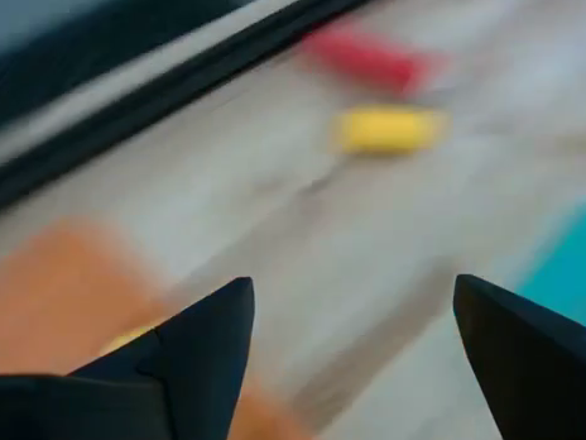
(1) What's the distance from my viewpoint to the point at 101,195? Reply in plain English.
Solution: The camera depth at the point at 101,195 is 10.5 inches.
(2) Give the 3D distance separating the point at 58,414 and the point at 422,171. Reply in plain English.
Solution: The actual distance between the point at 58,414 and the point at 422,171 is close to 12.2 inches.
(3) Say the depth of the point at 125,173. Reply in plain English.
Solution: The point at 125,173 lies at roughly 10.7 inches from the camera.
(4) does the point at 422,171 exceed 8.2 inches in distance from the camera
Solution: yes
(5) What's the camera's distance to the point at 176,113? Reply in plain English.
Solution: From the lens, the point at 176,113 is about 11.4 inches away.
